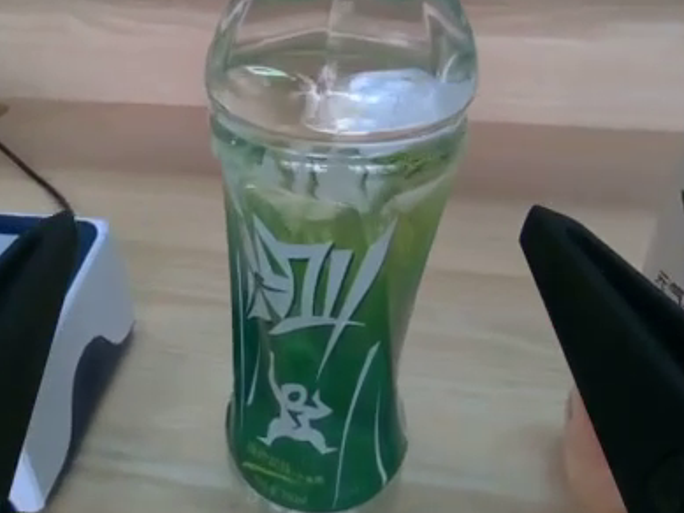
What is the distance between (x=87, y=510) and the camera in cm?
22.5

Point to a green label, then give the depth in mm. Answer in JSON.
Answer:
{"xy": [329, 303], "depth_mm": 148}

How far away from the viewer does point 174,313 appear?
1.030ft

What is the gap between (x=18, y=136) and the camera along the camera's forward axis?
0.477 m

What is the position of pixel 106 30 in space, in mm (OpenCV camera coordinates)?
(-218, -210, 499)

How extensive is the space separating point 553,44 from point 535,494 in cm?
36.0

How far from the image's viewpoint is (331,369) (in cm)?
16.4

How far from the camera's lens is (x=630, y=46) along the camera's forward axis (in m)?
0.477

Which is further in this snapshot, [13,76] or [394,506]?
[13,76]

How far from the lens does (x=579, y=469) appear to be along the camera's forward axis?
0.241 metres

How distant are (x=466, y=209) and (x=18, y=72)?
1.475 feet

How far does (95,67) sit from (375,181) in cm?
49.4

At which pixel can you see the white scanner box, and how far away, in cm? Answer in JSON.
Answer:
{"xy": [74, 343], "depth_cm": 21.8}

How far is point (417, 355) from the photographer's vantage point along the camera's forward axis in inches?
11.93

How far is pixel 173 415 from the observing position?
0.864 ft

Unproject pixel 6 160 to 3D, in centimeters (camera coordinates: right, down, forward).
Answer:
(-28.1, -8.1, 44.2)

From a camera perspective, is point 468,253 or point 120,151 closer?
point 468,253

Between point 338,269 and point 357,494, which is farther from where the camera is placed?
point 357,494

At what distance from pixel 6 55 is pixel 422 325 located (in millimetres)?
482
